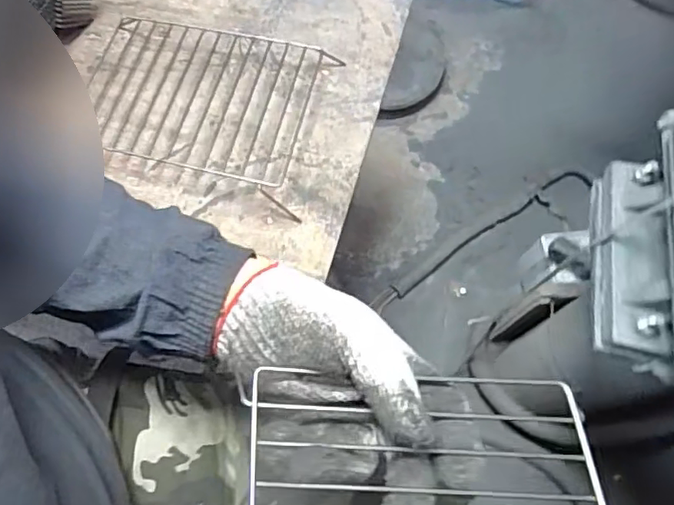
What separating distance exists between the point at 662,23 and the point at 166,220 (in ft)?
4.244

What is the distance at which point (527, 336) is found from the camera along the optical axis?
0.949m

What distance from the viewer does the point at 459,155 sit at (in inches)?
48.39

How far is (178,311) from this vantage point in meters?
0.356

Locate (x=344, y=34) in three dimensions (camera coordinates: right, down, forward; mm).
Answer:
(7, -266, 676)

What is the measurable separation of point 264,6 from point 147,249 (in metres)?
0.444

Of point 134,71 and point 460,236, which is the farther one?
point 460,236

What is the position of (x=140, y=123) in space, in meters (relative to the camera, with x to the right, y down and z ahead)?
(-0.222, -0.146, 0.595)

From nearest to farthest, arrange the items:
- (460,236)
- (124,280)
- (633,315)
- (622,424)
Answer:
(124,280) < (633,315) < (622,424) < (460,236)

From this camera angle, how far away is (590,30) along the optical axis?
1.390m

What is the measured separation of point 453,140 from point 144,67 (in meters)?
0.784

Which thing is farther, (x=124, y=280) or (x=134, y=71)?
(x=134, y=71)

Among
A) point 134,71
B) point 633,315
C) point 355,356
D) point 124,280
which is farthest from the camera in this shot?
point 134,71

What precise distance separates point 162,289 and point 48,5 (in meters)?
0.452

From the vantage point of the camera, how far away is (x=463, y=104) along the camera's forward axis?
50.99 inches

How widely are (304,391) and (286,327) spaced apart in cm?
3.9

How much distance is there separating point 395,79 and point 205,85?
71.4cm

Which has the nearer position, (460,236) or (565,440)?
(565,440)

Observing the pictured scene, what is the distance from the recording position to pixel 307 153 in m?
0.598

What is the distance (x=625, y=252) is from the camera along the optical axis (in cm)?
57.3

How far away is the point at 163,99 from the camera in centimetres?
61.3

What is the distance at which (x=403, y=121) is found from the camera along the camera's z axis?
124.0 cm

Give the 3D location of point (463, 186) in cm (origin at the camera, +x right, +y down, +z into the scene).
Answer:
(25.0, -13.7, 119.2)
